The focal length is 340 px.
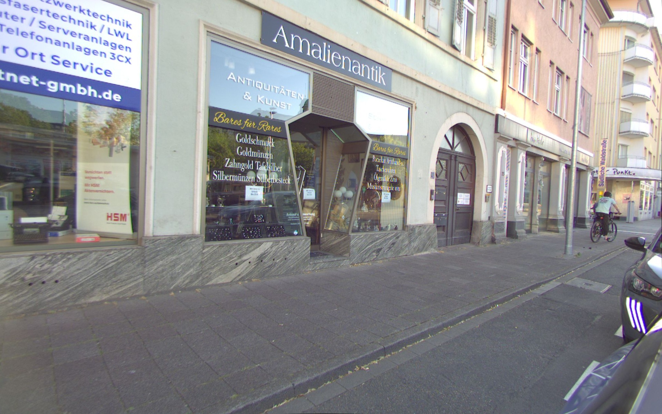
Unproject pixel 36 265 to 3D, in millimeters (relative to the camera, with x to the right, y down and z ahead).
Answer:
(-2873, 599, 3390)

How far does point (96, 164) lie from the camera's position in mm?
4154

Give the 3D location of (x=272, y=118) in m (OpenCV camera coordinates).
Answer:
(-0.82, -1.25, 5.25)

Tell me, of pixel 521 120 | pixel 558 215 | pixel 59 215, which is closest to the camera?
pixel 59 215

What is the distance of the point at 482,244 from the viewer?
32.3 ft

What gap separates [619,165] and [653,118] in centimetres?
930

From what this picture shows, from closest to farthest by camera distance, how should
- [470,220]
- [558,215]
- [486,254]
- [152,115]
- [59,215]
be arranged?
[152,115], [59,215], [486,254], [470,220], [558,215]

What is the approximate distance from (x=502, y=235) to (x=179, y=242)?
9568 mm

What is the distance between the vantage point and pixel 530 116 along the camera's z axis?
12.1m

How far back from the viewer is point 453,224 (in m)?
9.49

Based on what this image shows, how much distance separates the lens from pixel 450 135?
928 cm

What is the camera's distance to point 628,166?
1118 inches

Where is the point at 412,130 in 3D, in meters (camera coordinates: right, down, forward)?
(1.91, -1.56, 7.60)

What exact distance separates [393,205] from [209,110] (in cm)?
473

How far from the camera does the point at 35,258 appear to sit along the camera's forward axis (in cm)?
341

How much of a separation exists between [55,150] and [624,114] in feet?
134

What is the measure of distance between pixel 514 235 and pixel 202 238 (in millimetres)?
10601

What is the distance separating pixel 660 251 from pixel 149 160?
5.83 m

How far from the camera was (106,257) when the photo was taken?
3825 mm

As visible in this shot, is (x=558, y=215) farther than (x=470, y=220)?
Yes

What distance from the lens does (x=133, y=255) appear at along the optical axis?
156 inches

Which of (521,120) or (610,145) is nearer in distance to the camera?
(521,120)

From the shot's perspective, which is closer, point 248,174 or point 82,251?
point 82,251
